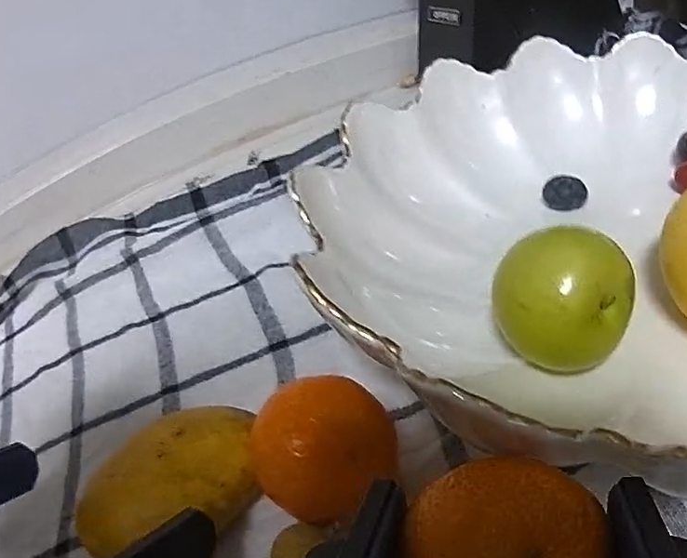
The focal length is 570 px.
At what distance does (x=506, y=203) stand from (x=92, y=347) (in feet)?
0.76

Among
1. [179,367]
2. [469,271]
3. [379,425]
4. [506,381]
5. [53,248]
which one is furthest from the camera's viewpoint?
[53,248]

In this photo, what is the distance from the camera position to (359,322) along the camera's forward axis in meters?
0.15

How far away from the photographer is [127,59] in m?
0.41

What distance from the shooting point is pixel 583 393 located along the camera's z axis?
0.18 meters

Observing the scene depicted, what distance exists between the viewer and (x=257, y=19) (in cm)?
43.8

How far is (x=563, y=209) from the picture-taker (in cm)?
26.2

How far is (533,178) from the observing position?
28.4 centimetres

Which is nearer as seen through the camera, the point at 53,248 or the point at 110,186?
the point at 53,248

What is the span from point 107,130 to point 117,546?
0.36 metres

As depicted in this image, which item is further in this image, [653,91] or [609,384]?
[653,91]

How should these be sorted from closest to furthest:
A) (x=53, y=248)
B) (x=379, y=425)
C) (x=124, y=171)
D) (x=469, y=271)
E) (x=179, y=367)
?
(x=379, y=425) < (x=469, y=271) < (x=179, y=367) < (x=53, y=248) < (x=124, y=171)

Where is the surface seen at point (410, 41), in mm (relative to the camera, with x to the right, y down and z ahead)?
(49, -209, 474)

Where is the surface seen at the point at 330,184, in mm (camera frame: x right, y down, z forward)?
(-6, -37, 225)

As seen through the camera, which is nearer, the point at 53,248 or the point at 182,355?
the point at 182,355

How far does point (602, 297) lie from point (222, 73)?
1.263 feet

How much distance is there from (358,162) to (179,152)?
25.9cm

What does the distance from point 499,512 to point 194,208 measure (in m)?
0.33

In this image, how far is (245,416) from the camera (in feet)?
0.63

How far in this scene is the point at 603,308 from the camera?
0.16 m

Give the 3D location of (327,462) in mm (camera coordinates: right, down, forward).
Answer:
(-6, 50, 154)

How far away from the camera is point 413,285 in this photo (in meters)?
0.22

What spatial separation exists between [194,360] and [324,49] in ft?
1.01
